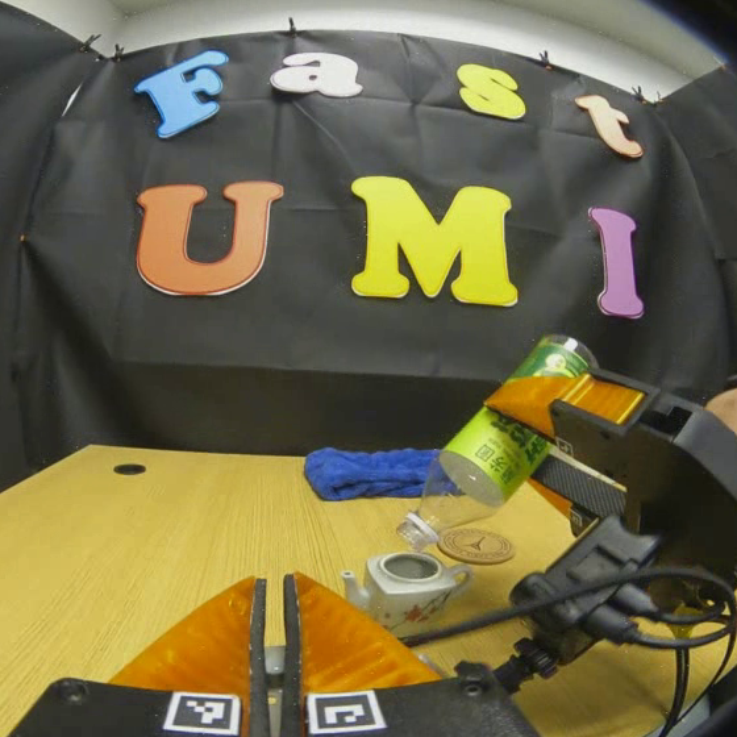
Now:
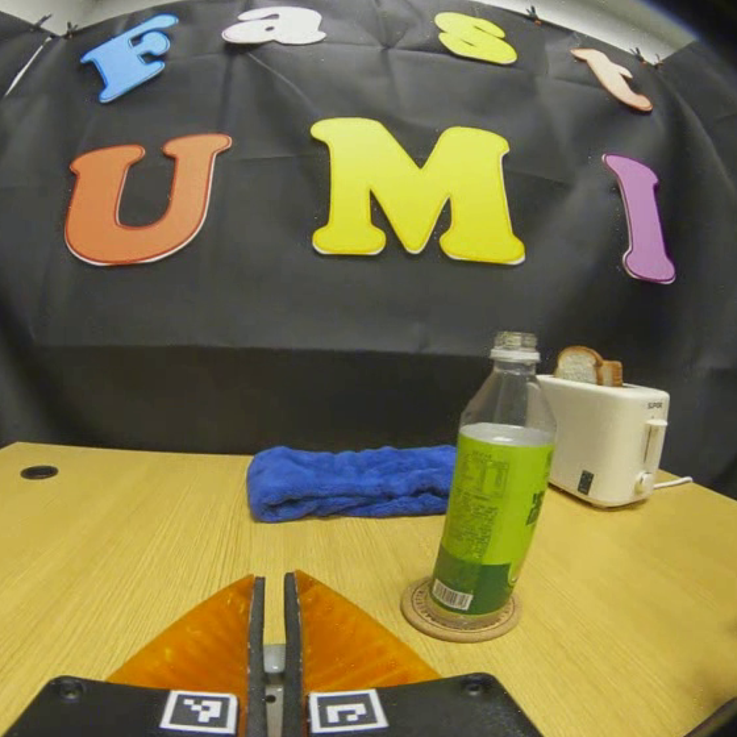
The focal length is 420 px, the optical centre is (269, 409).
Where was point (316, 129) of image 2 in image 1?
[356, 186]
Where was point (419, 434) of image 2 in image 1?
[432, 440]
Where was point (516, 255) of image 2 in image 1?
[511, 299]
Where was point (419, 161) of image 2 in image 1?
[437, 217]
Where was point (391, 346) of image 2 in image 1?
[411, 371]
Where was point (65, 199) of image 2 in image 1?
[134, 230]
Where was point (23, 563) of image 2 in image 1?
[163, 533]
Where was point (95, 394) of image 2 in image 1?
[165, 404]
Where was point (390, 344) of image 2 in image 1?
[410, 369]
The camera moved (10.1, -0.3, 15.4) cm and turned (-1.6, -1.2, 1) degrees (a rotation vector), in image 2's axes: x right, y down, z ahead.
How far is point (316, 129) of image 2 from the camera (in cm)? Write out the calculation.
In image 1: (356, 186)
Lens distortion: too large to triangulate
Depth by eye ≈ 56.6 cm
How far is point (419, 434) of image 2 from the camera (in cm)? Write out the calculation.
In image 1: (432, 440)
Lens distortion: too large to triangulate
Depth by eye ≈ 60.4 cm
